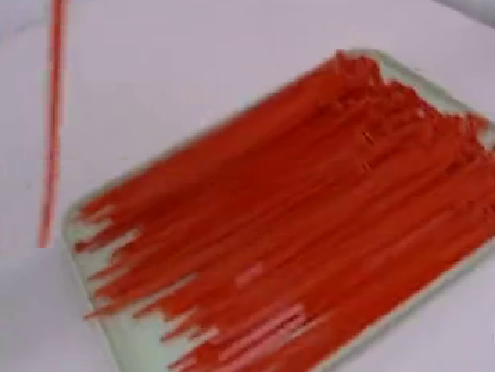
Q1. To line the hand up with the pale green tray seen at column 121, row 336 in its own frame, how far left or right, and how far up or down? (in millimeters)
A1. left: 92 millimetres and down: 258 millimetres

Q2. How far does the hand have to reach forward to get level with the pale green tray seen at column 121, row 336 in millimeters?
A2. 232 millimetres

